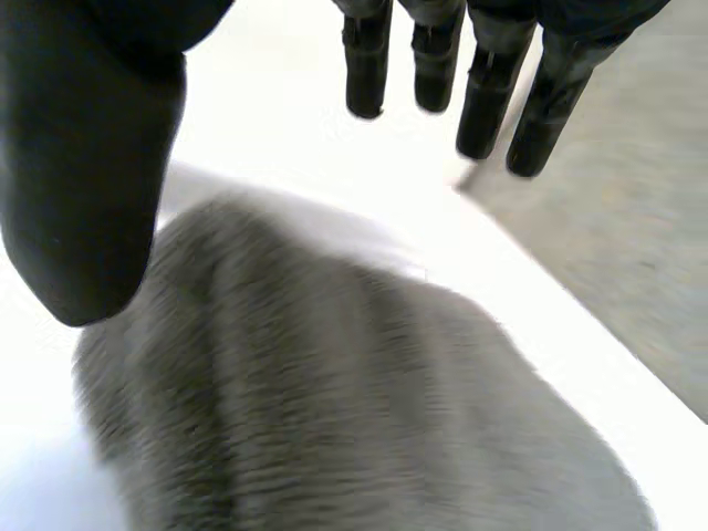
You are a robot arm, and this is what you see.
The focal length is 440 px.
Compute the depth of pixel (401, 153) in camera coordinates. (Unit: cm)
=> 77.1cm
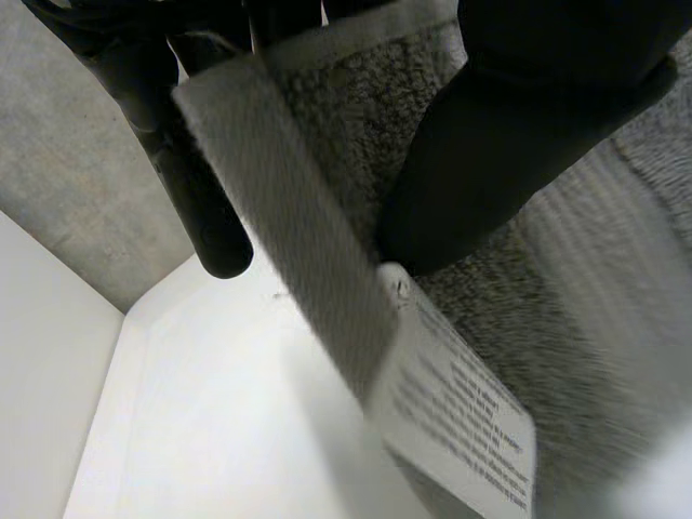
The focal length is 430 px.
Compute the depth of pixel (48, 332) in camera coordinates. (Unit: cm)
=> 48.0cm
